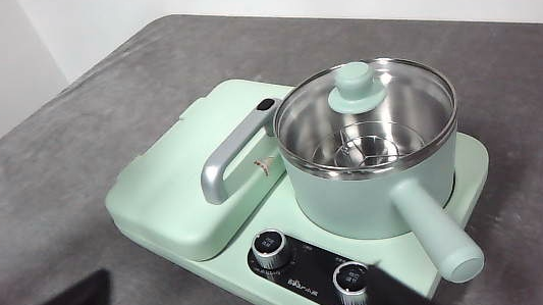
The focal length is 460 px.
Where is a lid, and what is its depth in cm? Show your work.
Position in the image: (363, 119)
Opposite edges: (278, 139), (454, 98)
Size in pixels = sqrt((454 - 278)**2 + (139 - 98)**2) = 181 px
Actual size ~ 14.9 cm
Depth = focal length * actual size / size in pixels = 460 * 14.9 / 181 = 37.9 cm
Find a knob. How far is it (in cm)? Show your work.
Position in the image: (270, 250)
Opposite edges: (264, 230), (276, 268)
Size in pixels = sqrt((276 - 264)**2 + (268 - 230)**2) = 40 px
Actual size ~ 3.7 cm
Depth = focal length * actual size / size in pixels = 460 * 3.7 / 40 = 42.5 cm
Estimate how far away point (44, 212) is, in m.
0.678
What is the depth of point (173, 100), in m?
0.802
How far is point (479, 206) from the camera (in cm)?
46.9
